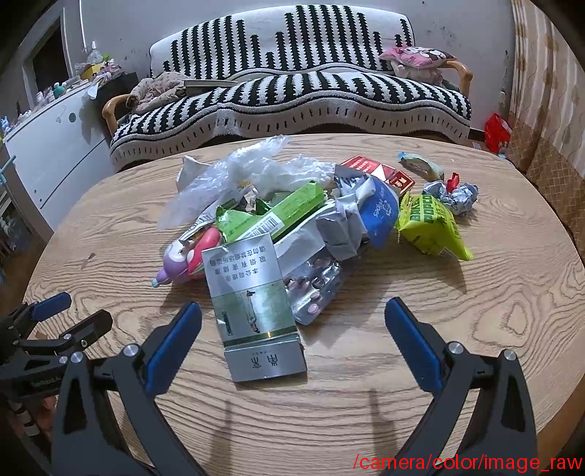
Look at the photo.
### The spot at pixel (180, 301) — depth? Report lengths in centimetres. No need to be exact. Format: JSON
{"answer_cm": 20}

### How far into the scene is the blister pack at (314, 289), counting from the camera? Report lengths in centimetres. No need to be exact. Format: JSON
{"answer_cm": 17}

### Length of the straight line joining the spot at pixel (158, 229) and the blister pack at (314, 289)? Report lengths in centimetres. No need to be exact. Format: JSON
{"answer_cm": 23}

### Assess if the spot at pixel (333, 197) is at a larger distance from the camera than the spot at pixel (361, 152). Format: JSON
{"answer": false}

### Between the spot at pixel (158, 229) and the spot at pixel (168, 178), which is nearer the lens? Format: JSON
{"answer": "spot at pixel (158, 229)"}

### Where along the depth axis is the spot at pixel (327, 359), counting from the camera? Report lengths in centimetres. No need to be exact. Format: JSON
{"answer_cm": 15}

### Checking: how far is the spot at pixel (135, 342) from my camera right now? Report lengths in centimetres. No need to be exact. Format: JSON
{"answer_cm": 17}

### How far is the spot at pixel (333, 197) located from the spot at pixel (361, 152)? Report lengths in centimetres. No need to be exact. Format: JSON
{"answer_cm": 19}

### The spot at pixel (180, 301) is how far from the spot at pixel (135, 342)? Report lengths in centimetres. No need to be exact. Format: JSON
{"answer_cm": 7}

